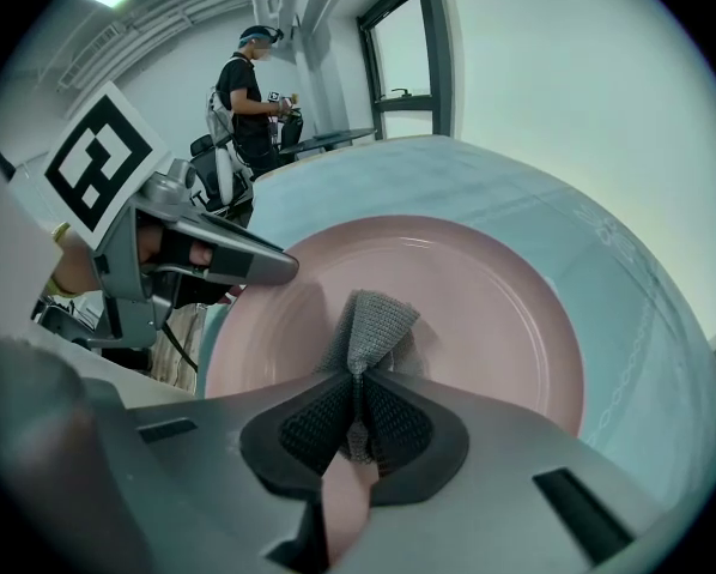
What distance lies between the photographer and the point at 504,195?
0.241 metres

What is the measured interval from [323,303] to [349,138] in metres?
1.392

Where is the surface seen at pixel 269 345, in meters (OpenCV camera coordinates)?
(-0.072, 0.048, 0.136)

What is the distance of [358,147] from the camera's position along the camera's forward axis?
22.15 inches

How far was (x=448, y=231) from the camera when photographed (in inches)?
6.29

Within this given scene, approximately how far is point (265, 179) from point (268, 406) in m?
0.662

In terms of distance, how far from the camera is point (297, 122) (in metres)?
1.611

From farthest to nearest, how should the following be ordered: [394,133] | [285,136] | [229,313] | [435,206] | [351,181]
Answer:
[285,136], [394,133], [351,181], [435,206], [229,313]

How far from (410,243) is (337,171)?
1.139 ft

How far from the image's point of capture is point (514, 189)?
0.828 feet

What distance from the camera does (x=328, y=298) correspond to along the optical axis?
167mm

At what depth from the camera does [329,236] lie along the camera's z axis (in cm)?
17.8

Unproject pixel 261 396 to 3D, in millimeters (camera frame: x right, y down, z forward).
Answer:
(-41, 47, 66)

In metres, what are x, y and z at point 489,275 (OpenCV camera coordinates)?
(0.117, -0.010, 0.140)

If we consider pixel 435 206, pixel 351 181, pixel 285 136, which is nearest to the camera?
pixel 435 206

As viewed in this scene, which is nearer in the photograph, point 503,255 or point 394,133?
point 503,255

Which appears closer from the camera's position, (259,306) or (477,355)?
(477,355)

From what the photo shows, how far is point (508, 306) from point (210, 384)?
0.231 meters

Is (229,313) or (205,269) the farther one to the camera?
(229,313)

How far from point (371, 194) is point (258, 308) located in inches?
10.00

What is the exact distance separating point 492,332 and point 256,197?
1.730 ft

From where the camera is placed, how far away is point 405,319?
4.65 inches

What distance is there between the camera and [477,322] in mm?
131
